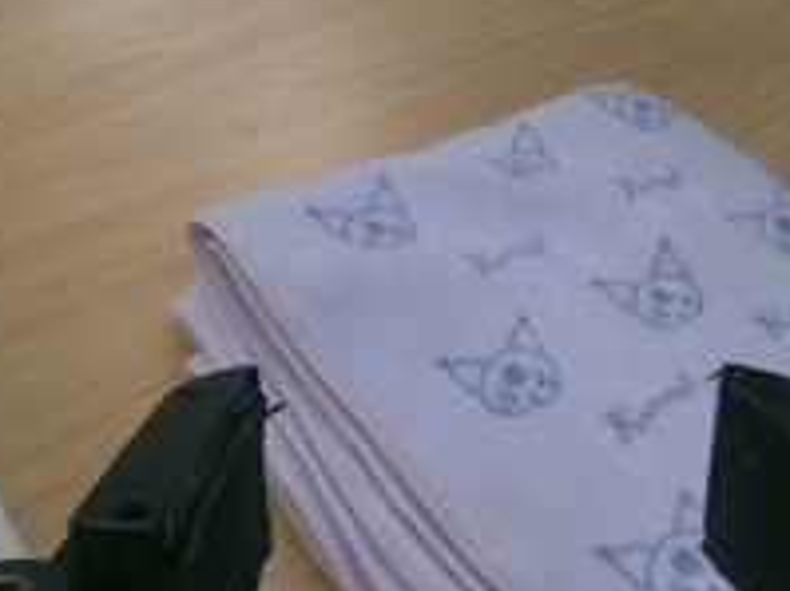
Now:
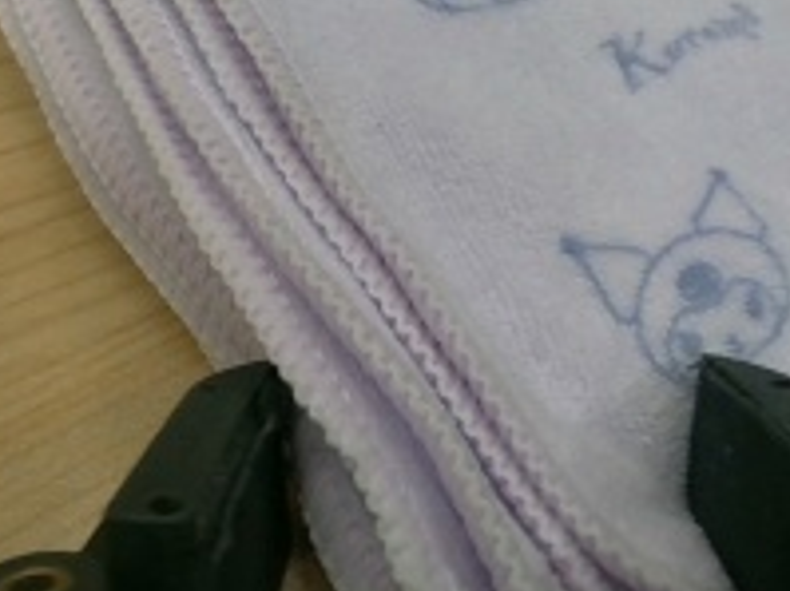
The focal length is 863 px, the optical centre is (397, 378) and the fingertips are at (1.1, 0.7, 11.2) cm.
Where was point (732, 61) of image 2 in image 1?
[683, 416]
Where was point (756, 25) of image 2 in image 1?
[693, 388]
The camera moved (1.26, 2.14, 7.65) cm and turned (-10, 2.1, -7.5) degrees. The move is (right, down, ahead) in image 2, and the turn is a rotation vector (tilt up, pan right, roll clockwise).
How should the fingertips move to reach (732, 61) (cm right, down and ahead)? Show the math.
In image 1: (683, 416)
Lens distortion: small
Without the rotation = (683, 416) rotated by (10, -2.1, 7.5) degrees = (652, 300)
Disparity in y = 300 - 61 = 239 px
Pixels from centre = 300 - 378 = -78 px
Depth = (focal length * move down - pixels from centre * move ahead) / disparity = (863 * 2.14 - (-78) * 7.65) / 239 = (1846.82 - (-596.7)) / 239 = 2443.52 / 239 = 10.2 cm
Right of the camera = (x - centre x) * depth / focal length = (732 - 397) * 10.2 / 863 = 4.0 cm
Down from the camera = (y - centre y) * depth / focal length = (61 - 378) * 10.2 / 863 = -3.7 cm
From the fingertips = (right, down, depth) - fingertips = (4.0, -3.7, 10.2) - (1.1, 0.7, 11.2) = (2.9, -4.4, -1.0) cm
Would closing now pinch that exact spot? no
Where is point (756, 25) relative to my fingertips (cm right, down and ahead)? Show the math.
In image 1: (693, 388)
Lens distortion: small
Without the rotation = (693, 388) rotated by (10, -2.1, 7.5) degrees = (667, 274)
Disparity in y = 274 - 25 = 249 px
Pixels from centre = 274 - 378 = -104 px
Depth = (focal length * move down - pixels from centre * move ahead) / disparity = (863 * 2.14 - (-104) * 7.65) / 249 = (1846.82 - (-795.6)) / 249 = 2642.42 / 249 = 10.6 cm
Right of the camera = (x - centre x) * depth / focal length = (756 - 397) * 10.6 / 863 = 4.4 cm
Down from the camera = (y - centre y) * depth / focal length = (25 - 378) * 10.6 / 863 = -4.3 cm
From the fingertips = (right, down, depth) - fingertips = (4.4, -4.3, 10.6) - (1.1, 0.7, 11.2) = (3.3, -5.0, -0.6) cm
Would closing now pinch that exact spot? no
